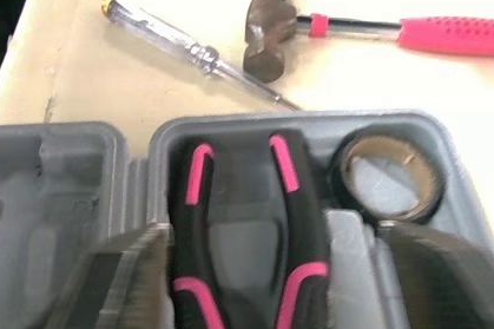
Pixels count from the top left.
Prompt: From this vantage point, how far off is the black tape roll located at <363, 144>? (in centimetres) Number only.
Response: 18.3

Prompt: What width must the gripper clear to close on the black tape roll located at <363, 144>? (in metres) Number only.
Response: 0.043

